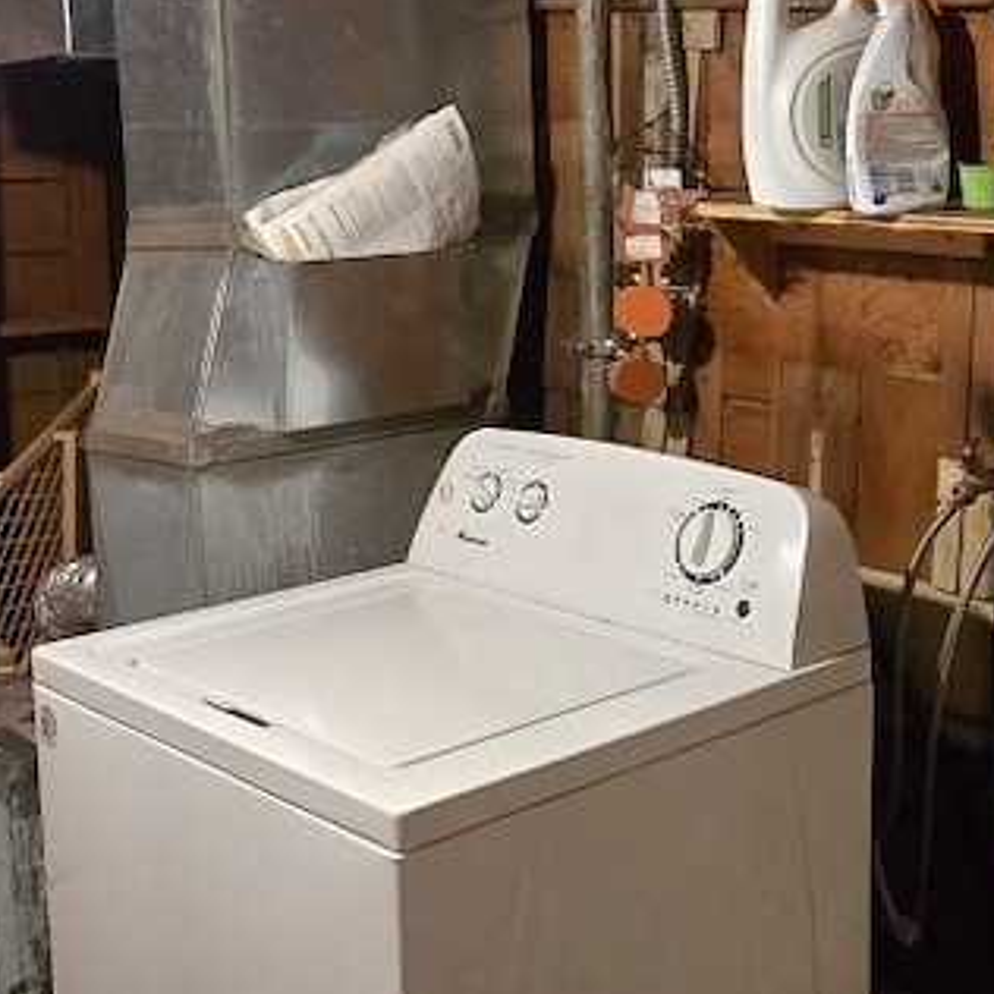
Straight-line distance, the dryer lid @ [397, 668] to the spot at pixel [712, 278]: two feet.
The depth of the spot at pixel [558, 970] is five feet.
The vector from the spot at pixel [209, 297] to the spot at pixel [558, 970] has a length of three feet.
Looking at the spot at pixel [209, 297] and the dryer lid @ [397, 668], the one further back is the spot at pixel [209, 297].
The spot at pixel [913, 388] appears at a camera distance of six feet.
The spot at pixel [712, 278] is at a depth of seven feet.
